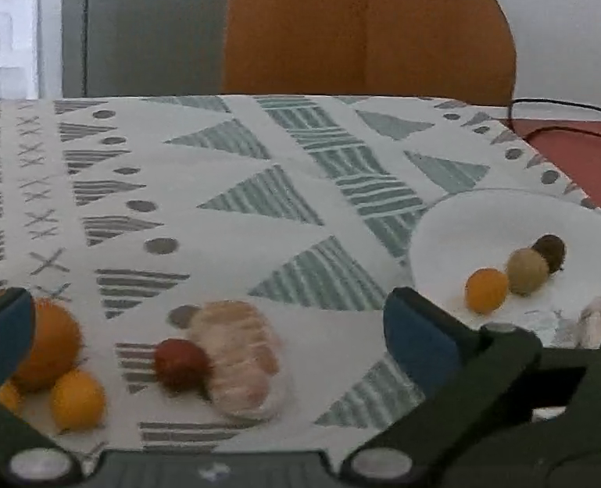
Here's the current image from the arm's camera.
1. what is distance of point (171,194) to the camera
It's 14 inches away.
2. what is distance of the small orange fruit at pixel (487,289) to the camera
It's 12 inches away.
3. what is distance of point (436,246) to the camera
It's 13 inches away.
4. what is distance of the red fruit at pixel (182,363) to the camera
It's 10 inches away.
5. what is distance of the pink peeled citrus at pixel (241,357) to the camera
It's 10 inches away.
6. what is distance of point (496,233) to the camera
It's 14 inches away.
